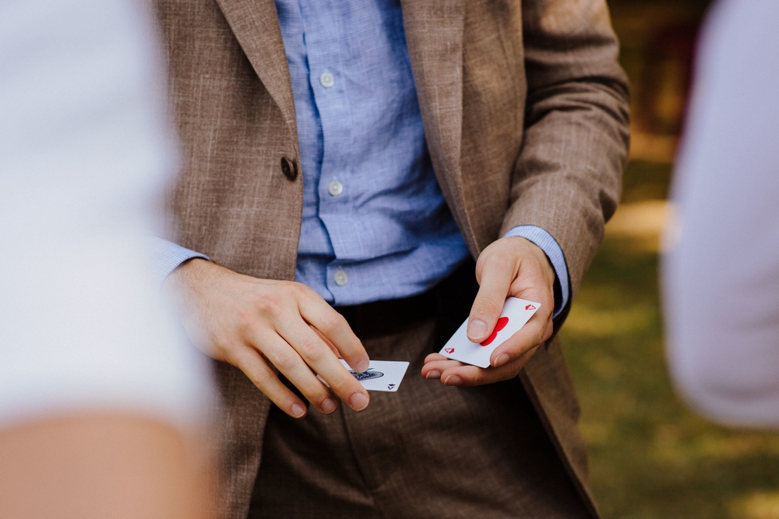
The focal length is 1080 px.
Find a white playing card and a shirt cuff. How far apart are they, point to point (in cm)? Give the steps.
White playing card: pixel (503, 330), depth ~ 84.2 cm
Shirt cuff: pixel (552, 257), depth ~ 92.5 cm
Gap in the image plane ~ 7.6 cm
Depth gap = 92.5 - 84.2 = 8.3 cm
Straight-line distance = sqrt(gap in the image plane**2 + depth gap**2) = sqrt(7.6**2 + 8.3**2) = 11.3 cm
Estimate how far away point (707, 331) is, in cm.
59.6
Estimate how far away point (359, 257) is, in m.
0.960
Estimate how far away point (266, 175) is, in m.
0.911
